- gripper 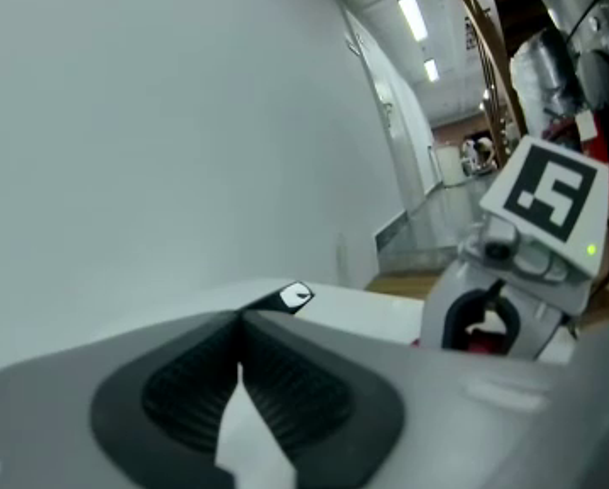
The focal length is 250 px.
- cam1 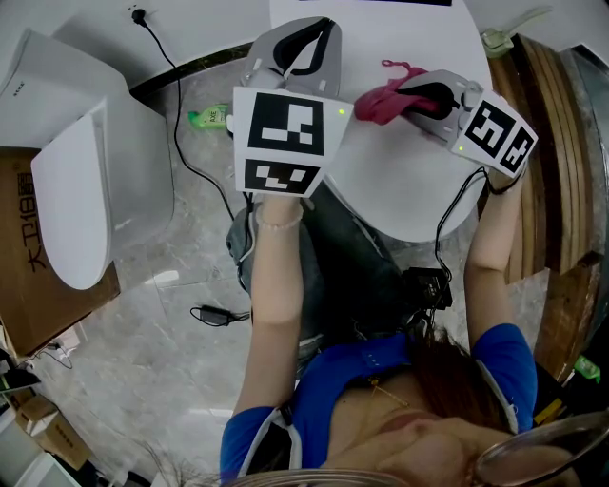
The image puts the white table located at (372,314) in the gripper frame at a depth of 36.1 centimetres.
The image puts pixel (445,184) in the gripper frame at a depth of 421.6 centimetres.
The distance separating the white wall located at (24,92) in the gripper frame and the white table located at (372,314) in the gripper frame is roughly 63.4 centimetres.
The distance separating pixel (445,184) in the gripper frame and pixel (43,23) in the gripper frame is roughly 496.5 centimetres.
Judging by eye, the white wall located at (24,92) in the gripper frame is 19.9 centimetres from the camera.
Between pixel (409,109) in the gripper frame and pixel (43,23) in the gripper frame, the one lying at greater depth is pixel (409,109) in the gripper frame.
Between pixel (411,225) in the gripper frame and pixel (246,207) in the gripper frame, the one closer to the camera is pixel (246,207) in the gripper frame.
